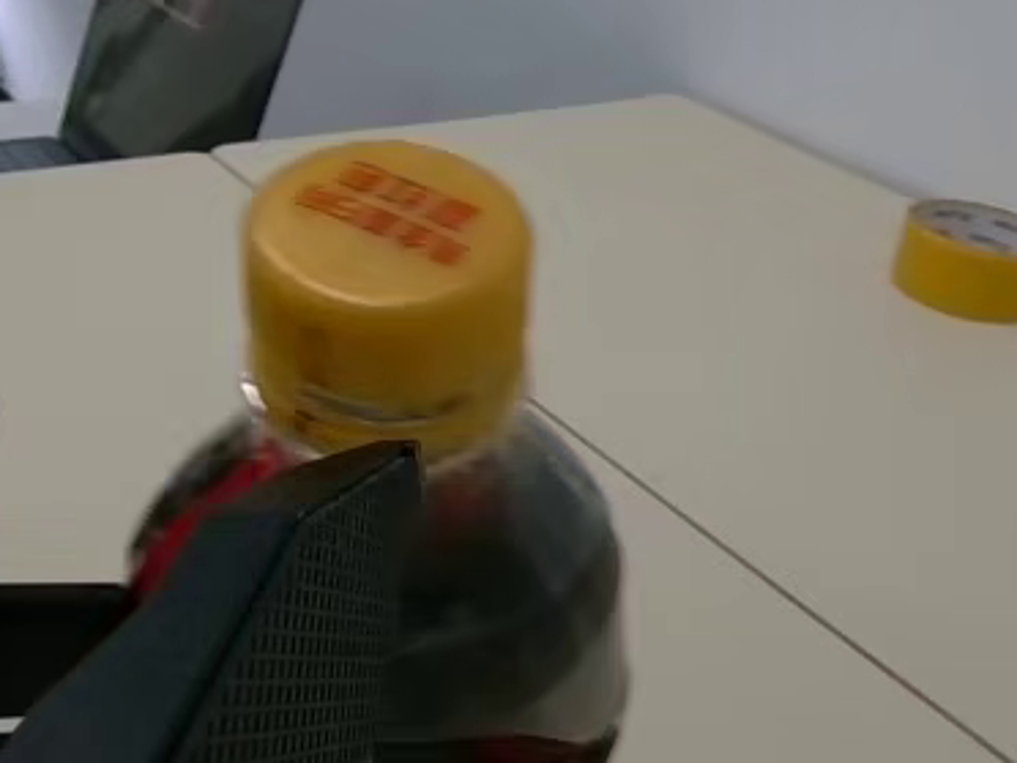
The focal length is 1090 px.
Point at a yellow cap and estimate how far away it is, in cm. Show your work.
Position in the image: (389, 250)
Edges: (247, 300), (526, 300)
Size in the image = 526 - 247 = 279 px
True size ~ 2.7 cm
Depth = focal length * true size / size in the image = 1090 * 2.7 / 279 = 10.5 cm
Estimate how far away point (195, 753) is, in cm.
6.1
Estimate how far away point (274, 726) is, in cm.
7.1
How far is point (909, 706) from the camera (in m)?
0.317
